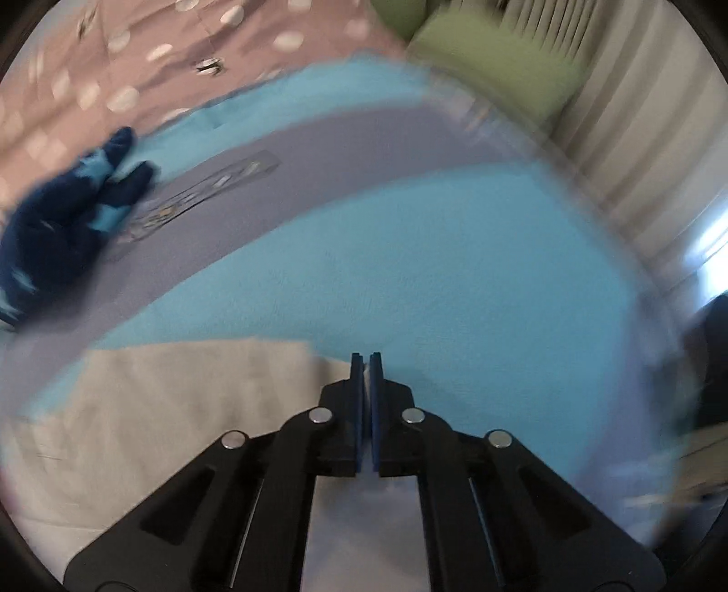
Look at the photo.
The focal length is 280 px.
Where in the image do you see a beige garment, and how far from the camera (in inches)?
[182, 410], 4.3 inches

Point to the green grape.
no green grape visible

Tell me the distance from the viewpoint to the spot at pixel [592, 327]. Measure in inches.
approximately 7.6 inches

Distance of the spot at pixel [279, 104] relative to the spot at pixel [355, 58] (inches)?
approximately 9.9 inches

